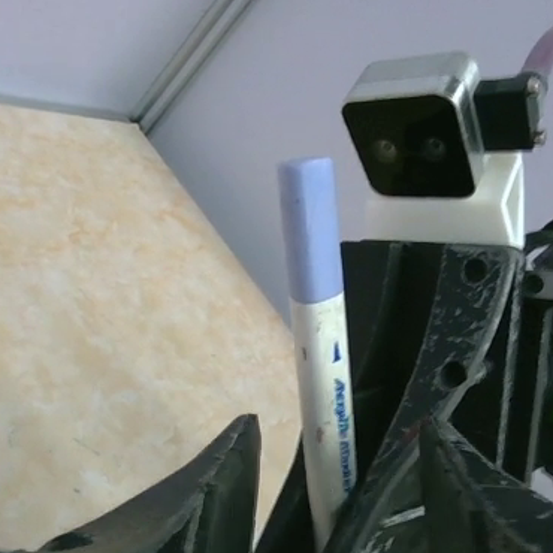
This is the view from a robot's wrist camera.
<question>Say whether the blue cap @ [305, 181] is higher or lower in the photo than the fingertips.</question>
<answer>higher</answer>
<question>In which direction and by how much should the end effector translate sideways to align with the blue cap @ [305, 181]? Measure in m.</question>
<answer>0.008 m to the left</answer>
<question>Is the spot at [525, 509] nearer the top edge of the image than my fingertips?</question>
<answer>no</answer>
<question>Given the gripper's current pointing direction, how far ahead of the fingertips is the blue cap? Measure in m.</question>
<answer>0.022 m</answer>
